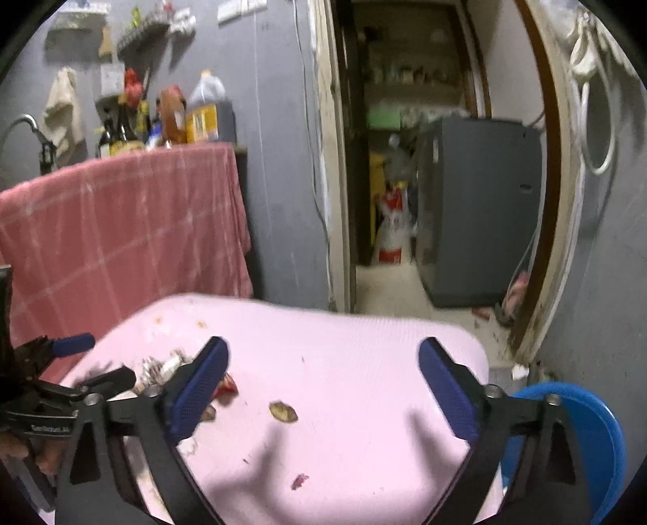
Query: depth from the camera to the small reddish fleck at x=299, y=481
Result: 11.3 centimeters.
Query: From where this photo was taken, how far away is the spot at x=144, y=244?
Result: 33.4 centimeters.
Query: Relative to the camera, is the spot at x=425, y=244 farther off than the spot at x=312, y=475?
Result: Yes.
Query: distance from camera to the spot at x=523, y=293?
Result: 78.6 centimeters.
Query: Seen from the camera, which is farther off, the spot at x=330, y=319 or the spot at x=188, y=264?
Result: The spot at x=188, y=264.
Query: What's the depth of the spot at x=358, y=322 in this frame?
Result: 27.4 centimeters.
